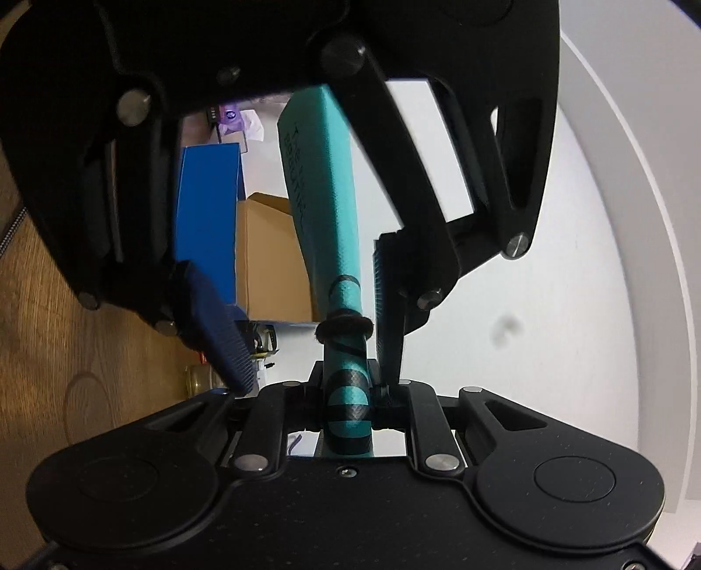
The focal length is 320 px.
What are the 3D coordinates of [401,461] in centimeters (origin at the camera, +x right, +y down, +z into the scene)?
(1.2, 3.5, 5.9)

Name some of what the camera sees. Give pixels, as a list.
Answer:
- blue box (210, 210)
- shopping bag (324, 175)
- cardboard box (272, 262)

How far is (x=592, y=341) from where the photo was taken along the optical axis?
1.045m

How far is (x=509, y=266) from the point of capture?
1.051 meters

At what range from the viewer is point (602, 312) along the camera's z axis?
3.568ft

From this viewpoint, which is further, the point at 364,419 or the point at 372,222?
the point at 372,222

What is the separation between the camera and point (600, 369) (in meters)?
1.025

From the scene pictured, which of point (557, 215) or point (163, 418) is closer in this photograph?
point (163, 418)

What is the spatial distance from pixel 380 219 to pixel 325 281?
0.946m

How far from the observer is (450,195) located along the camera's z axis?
1113 mm

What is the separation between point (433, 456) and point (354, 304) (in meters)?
0.067

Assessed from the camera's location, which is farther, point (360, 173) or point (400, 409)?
point (360, 173)

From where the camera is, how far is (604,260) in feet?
3.771

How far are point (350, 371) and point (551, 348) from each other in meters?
1.191

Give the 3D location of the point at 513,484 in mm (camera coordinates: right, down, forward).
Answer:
(31, 35, 46)

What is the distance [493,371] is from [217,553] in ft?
3.506

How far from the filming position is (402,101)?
3.985 feet

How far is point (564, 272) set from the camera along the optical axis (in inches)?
42.90
